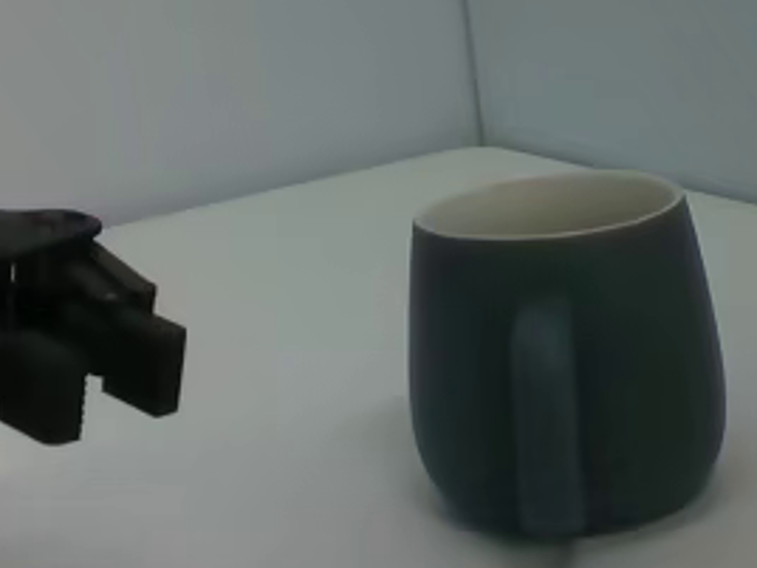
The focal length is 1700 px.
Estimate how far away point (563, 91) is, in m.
0.936
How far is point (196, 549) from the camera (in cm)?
49.8
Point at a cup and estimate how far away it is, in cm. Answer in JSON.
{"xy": [569, 351], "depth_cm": 46.4}
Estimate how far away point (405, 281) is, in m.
0.746
